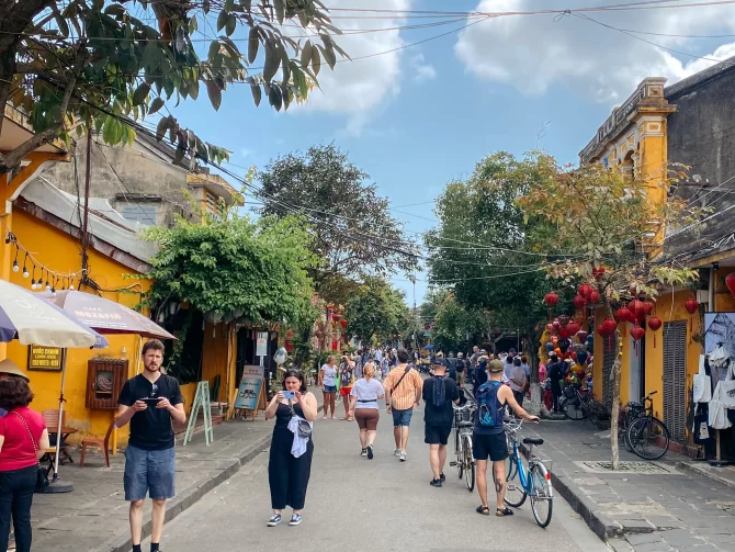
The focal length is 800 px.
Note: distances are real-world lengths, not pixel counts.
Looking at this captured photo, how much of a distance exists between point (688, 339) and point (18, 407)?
466 inches

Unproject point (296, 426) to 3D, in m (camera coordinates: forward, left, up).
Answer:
(8.58, 0.75, -1.61)

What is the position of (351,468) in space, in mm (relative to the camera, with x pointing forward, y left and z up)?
(12961, 257, -3133)

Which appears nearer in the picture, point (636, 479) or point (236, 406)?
point (636, 479)

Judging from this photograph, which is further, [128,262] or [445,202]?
[445,202]

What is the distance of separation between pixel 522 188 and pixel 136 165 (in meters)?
10.9

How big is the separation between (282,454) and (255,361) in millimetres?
15930

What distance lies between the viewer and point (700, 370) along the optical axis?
13.1 meters

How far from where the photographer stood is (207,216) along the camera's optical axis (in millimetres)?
16184

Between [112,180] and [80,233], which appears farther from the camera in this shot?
[112,180]

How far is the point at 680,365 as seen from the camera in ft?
48.9

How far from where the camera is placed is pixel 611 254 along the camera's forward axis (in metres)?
13.5

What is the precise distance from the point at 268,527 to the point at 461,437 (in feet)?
13.1

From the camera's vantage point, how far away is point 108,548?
24.3 feet

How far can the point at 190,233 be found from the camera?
1517 cm

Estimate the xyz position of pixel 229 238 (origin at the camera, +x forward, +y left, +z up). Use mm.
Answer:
(15312, 2568, 685)

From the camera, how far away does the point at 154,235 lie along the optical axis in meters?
15.6

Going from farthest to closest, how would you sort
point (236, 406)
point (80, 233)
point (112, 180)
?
point (112, 180) > point (236, 406) > point (80, 233)

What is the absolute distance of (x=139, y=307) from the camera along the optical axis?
14.8 metres

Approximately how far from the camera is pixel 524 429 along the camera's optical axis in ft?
58.4

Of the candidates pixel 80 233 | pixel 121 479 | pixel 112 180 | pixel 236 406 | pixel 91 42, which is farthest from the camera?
pixel 112 180

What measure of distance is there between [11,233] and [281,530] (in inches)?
282

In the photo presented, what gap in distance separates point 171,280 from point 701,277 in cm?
950
